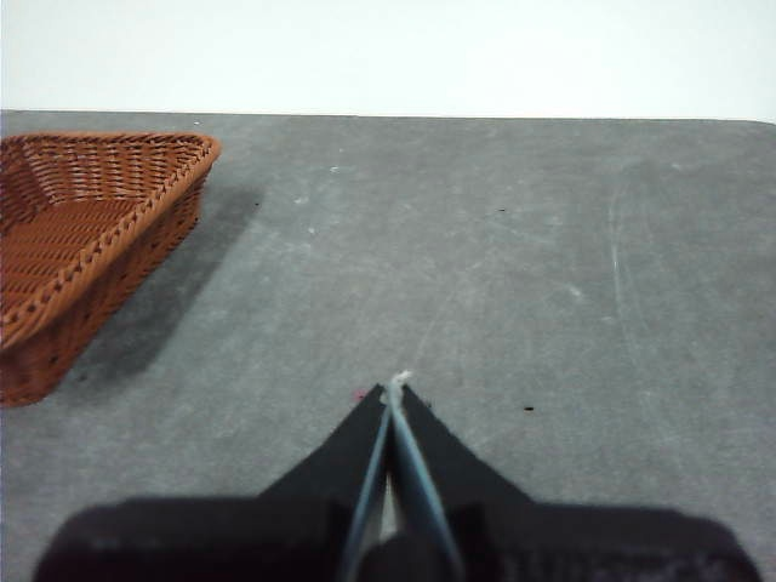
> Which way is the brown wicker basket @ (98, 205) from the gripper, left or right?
left
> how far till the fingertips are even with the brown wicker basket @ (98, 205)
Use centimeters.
34.9 centimeters
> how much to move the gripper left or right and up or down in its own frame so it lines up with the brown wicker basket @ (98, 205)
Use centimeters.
left: 25.4 centimeters and down: 3.1 centimeters
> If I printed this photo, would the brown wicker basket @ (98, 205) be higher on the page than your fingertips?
yes
